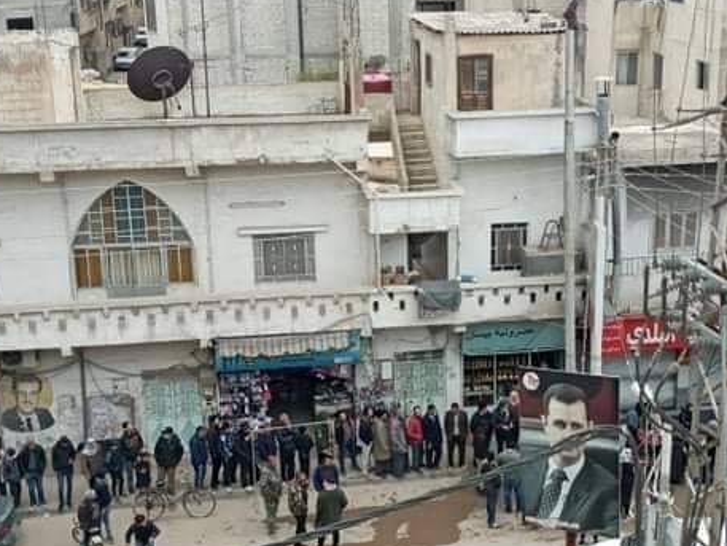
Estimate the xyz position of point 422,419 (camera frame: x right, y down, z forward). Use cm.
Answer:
(112, 276, 2248)

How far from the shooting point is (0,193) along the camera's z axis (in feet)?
72.5

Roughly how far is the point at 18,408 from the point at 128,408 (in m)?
2.03

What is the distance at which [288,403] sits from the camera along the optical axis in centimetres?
2435

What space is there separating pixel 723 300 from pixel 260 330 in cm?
1346

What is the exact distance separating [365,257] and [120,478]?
616 centimetres

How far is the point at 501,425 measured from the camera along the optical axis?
22.2 metres

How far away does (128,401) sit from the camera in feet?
76.9

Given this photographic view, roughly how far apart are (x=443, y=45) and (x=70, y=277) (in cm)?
839

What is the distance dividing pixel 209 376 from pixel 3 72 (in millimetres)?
6938

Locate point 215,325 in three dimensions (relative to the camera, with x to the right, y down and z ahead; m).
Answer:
(-2.73, 0.98, 22.39)

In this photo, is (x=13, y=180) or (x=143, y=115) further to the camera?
(x=143, y=115)

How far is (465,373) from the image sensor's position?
79.5ft

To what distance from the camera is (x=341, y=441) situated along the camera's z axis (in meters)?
22.7

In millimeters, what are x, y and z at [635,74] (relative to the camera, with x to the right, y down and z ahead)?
(8275, -6050, 35969)

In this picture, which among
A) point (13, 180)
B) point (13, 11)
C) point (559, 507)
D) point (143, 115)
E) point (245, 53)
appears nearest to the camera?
point (559, 507)

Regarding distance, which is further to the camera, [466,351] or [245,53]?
[245,53]

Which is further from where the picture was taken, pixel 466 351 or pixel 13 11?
pixel 13 11

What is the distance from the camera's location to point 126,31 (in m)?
69.2

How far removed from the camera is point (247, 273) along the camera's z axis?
23.1 m

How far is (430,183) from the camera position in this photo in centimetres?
2379

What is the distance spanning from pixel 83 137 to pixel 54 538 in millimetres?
6973

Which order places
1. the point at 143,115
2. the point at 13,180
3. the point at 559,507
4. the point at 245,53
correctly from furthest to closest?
the point at 245,53 > the point at 143,115 > the point at 13,180 > the point at 559,507
